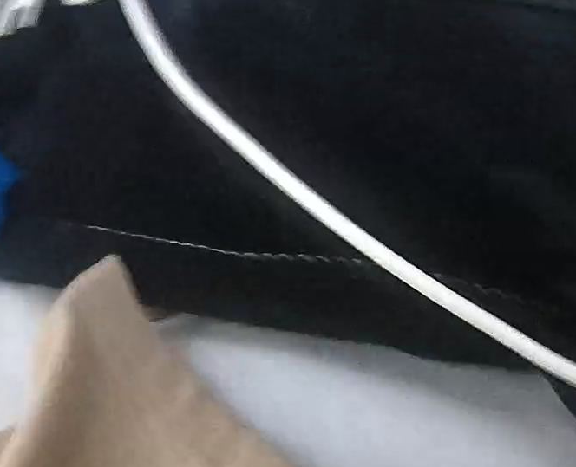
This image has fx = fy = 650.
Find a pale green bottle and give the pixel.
I can't answer that: there isn't a pale green bottle in the photo.

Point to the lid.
I don't see the lid anywhere in the frame.

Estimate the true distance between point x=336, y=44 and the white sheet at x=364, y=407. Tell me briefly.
Roughly 9.3 centimeters in a straight line.

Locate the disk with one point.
I can't see the disk here.

